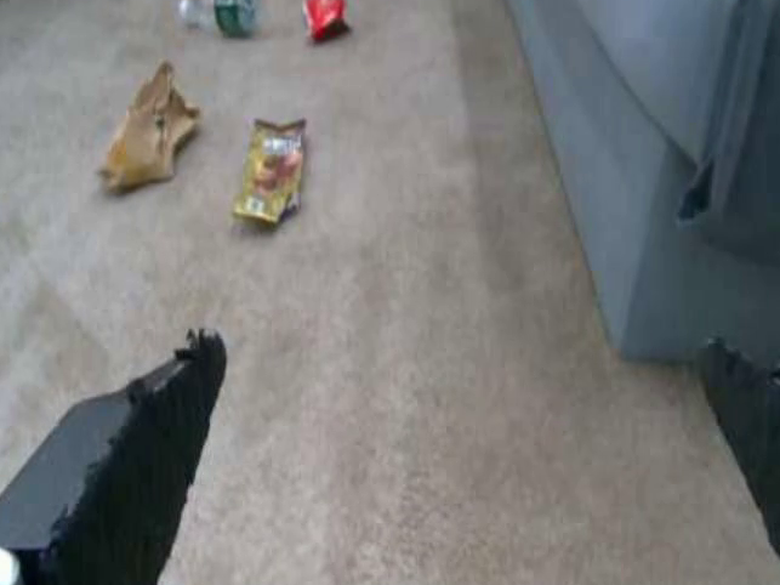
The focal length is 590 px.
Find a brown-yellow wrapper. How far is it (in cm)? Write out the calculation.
Position in the image: (272, 169)
Endpoints: (245, 163), (300, 177)
Size in pixels = √((300 − 245)² + (177 − 163)²) = 57 px
Actual size ≈ 7.9 cm
Depth = focal length × actual size ÷ size in pixels = 590 × 7.9 ÷ 57 = 81.8 cm
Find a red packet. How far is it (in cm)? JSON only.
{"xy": [325, 9], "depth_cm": 111.1}
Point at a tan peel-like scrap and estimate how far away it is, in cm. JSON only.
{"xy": [147, 142], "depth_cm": 78.3}
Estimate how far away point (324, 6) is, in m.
1.121
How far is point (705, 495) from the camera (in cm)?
47.8
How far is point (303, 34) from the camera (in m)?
1.138
